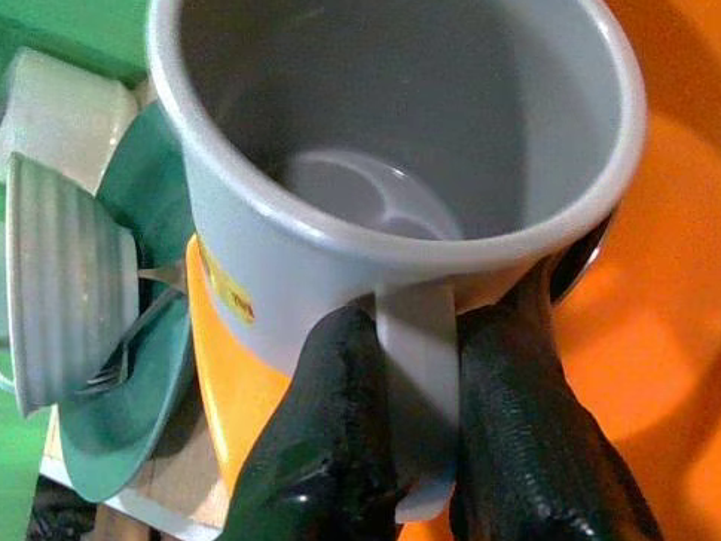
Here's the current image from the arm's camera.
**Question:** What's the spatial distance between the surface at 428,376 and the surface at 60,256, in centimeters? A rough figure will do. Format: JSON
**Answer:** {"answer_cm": 28}

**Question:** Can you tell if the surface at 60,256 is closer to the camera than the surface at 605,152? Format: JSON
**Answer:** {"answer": false}

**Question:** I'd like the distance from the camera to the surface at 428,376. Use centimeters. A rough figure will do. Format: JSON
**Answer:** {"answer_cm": 8}

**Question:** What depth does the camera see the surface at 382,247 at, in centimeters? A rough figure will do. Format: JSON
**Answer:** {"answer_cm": 8}

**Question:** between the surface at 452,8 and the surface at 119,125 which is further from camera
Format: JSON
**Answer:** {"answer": "surface at 119,125"}

